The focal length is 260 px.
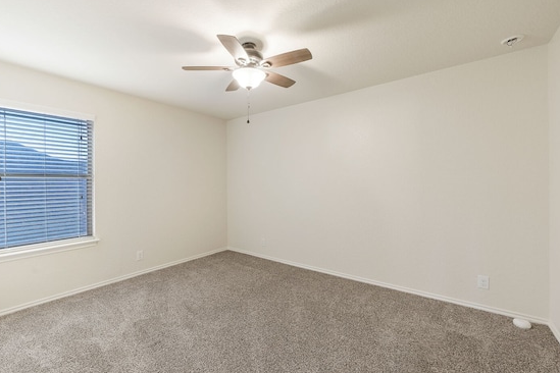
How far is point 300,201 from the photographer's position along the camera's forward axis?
3864 mm

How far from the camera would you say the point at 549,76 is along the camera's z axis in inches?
91.4

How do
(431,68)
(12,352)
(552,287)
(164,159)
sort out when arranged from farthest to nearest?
(164,159), (431,68), (552,287), (12,352)

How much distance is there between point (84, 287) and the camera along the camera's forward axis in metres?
2.85

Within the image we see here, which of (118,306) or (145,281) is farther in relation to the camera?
(145,281)

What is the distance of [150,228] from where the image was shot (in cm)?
352

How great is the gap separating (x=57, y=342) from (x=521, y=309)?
3943mm

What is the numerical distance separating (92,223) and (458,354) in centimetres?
377

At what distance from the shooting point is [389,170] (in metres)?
3.14

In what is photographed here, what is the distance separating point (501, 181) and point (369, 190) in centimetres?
120

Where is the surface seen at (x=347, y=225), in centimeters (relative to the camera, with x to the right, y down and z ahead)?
(86, 51, 347)

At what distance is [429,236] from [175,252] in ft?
11.0

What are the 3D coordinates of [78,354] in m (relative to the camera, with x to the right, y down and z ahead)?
(-1.49, 1.23, 1.82)

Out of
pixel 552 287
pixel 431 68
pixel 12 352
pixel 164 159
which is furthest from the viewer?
pixel 164 159

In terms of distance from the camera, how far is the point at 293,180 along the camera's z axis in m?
3.93

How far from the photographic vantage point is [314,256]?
3.75m

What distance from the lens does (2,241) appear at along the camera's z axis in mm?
2329

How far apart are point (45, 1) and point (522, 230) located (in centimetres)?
409

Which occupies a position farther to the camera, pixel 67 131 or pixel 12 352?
pixel 67 131

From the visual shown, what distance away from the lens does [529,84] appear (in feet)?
7.90

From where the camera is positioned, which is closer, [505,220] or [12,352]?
[12,352]

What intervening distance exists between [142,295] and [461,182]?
3.57 m

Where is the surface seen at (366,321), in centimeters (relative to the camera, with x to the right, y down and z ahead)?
(77, 121, 241)
